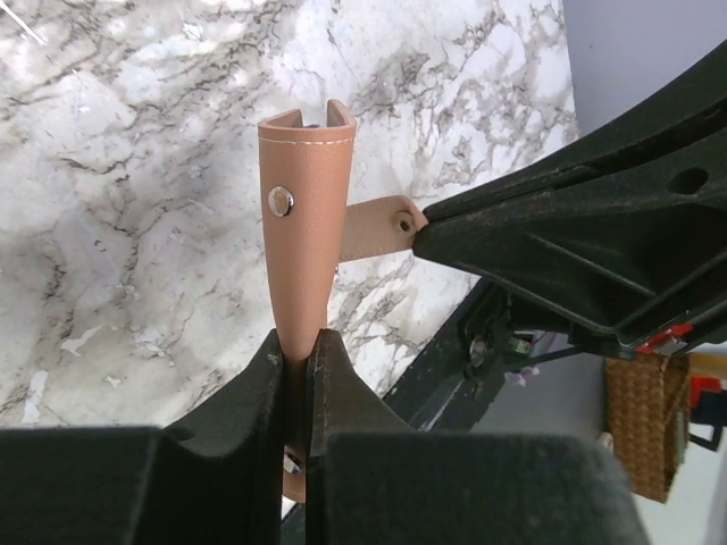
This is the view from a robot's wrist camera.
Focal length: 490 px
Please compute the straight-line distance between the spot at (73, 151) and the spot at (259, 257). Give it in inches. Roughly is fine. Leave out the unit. 4
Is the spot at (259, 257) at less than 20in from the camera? Yes.
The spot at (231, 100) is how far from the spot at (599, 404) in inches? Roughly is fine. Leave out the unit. 31
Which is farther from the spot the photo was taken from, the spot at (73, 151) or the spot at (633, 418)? spot at (633, 418)
